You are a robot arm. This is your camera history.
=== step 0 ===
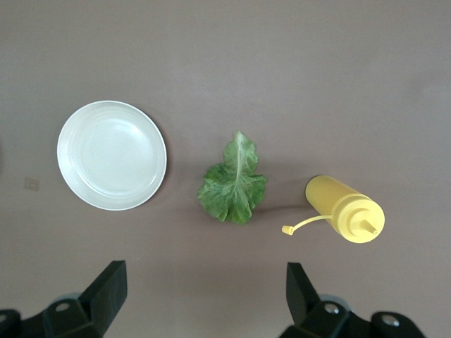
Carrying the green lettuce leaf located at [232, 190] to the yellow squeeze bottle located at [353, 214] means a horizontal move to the right in the frame.
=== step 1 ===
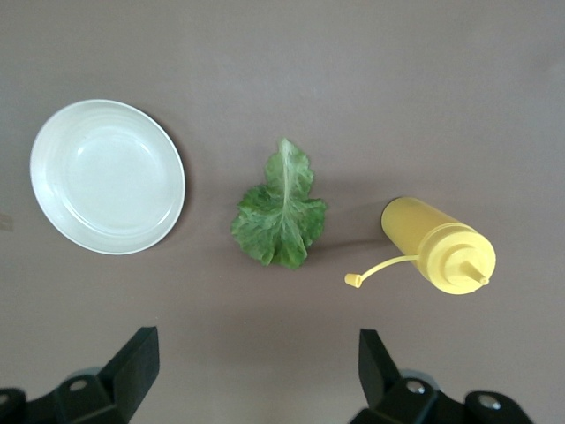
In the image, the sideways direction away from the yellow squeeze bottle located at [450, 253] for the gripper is left.
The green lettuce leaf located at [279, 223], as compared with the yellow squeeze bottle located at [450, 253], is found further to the left in the image.
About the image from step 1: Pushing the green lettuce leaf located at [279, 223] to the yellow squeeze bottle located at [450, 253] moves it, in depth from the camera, closer
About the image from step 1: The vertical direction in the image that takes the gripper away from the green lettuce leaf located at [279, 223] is down.
